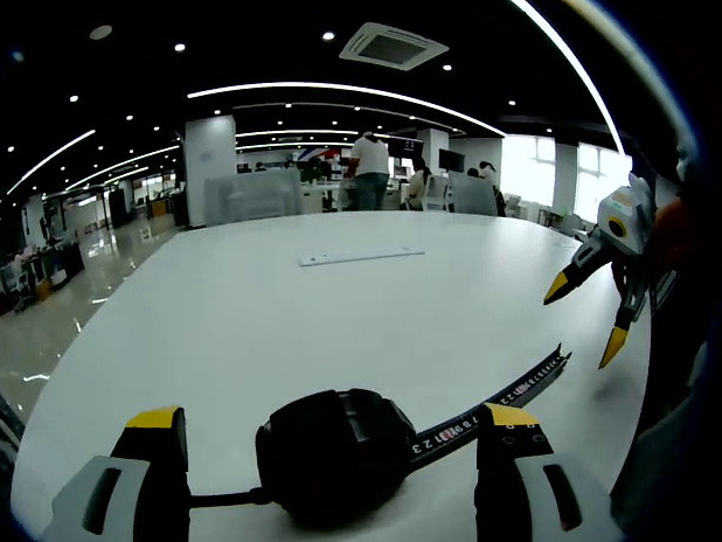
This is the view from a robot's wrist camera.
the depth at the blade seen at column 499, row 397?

18.5 centimetres

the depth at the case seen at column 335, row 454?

8.2 centimetres

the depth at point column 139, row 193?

399.8 centimetres

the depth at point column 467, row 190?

150.3 centimetres

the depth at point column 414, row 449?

14.5 centimetres

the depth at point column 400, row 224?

89.0 centimetres

